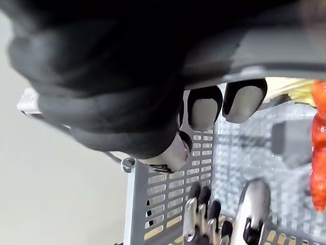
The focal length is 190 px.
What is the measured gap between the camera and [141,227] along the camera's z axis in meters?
0.276

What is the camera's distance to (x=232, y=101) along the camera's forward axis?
0.099 m

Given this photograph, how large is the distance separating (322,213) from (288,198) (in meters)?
0.046

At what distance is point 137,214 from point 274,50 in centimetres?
27.2

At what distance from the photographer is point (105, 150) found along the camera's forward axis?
7.5 cm

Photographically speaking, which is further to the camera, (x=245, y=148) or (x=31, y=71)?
(x=245, y=148)

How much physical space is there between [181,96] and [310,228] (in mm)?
348

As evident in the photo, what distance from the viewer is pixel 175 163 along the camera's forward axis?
0.103 meters

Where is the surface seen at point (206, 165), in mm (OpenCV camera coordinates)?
(88, 89, 384)

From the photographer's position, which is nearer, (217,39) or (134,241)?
(217,39)

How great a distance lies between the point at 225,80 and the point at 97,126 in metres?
0.050

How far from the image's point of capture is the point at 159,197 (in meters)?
0.302

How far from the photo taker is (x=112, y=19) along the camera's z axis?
45mm

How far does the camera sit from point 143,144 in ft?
0.243

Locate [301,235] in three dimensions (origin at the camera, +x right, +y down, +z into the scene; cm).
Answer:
(21.9, 17.8, 28.8)

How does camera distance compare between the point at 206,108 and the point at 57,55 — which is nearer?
the point at 57,55

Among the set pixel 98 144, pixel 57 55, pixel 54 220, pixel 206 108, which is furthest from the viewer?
pixel 54 220

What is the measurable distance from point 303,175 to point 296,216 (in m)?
0.068

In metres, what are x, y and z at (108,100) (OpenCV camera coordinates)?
(-0.016, -0.007, 0.056)

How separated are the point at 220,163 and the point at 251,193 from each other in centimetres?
22.2

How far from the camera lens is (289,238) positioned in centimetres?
28.3

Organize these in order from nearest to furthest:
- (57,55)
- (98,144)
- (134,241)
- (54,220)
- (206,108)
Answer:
(57,55)
(98,144)
(206,108)
(134,241)
(54,220)

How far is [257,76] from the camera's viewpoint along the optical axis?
0.068m
